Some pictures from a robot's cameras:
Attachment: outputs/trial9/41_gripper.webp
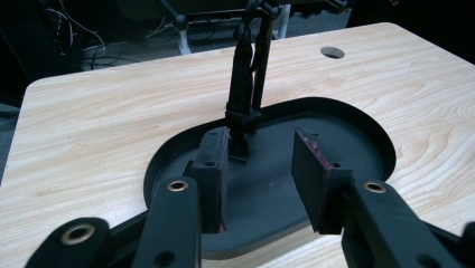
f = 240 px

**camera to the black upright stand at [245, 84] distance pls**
I'd say 9 inches.

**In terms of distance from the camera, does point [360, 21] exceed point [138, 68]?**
Yep.

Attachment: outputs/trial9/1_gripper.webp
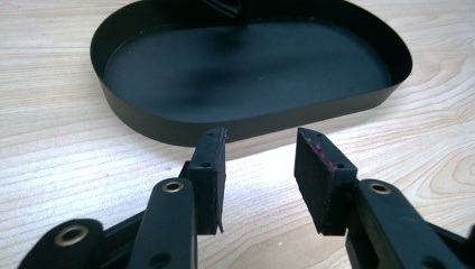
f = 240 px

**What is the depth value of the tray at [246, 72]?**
9 inches or so.

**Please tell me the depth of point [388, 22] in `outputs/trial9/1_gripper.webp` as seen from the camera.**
14 inches from the camera.

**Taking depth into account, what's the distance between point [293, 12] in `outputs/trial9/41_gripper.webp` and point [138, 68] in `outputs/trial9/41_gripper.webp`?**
Somewhere around 81 inches.

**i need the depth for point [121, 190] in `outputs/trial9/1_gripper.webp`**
Its depth is about 6 inches.

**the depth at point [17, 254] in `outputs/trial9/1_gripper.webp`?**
Maybe 5 inches.

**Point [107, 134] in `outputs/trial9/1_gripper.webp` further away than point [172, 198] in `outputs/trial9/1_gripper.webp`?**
Yep.

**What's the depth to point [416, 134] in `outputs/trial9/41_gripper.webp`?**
The depth is 14 inches.

